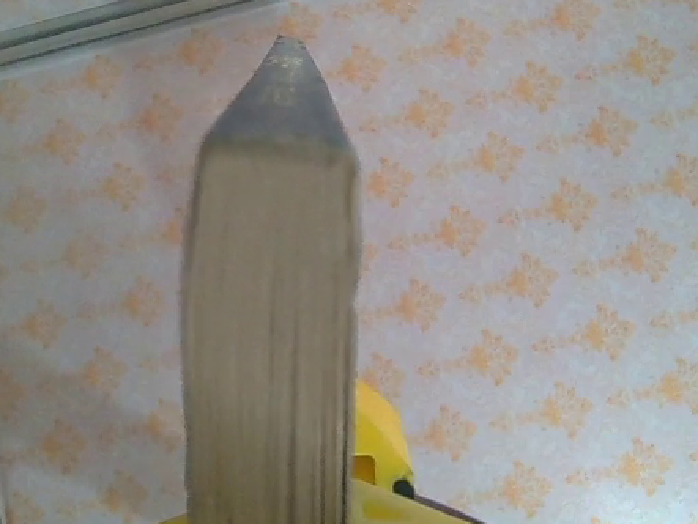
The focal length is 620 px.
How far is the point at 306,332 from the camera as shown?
53 mm

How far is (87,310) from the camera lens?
2.255 feet

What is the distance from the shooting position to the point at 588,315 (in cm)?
68.6

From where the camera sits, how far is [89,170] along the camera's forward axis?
28.12 inches

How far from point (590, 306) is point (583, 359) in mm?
57

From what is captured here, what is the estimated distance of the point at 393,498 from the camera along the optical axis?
0.276ft

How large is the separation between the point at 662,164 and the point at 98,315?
0.65 m

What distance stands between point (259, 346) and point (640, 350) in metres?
0.71

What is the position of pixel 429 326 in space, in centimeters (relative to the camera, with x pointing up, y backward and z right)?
(-7.0, -68.5, 8.6)

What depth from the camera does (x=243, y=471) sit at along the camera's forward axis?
0.173ft

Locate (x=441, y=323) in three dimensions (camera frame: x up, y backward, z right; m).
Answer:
(-0.067, -0.686, 0.099)

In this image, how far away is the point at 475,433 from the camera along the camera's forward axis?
667 millimetres

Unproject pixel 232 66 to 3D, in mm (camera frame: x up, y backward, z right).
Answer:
(232, -733, -139)

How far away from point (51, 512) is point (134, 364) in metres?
0.19

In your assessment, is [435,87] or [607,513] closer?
[607,513]

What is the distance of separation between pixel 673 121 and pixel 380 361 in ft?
1.35

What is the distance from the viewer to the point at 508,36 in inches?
28.97

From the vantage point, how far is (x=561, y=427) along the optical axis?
0.67m

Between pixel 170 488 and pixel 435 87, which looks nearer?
pixel 170 488

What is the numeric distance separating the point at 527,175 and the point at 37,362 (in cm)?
59.5
